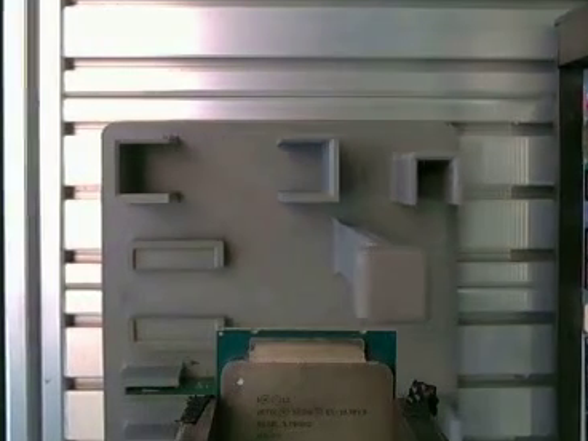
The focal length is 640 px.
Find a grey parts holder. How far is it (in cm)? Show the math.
Position in the image: (243, 253)
Opposite edges: (103, 288), (456, 285)
Apparent size = sqrt((456 - 103)^2 + (288 - 285)^2) = 353 px
True size ≈ 21.6 cm
Distance from the camera = focal length * true size / apparent size = 640 * 21.6 / 353 = 39.2 cm
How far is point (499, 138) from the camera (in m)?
0.39
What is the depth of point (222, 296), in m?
0.39
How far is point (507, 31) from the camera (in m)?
0.39
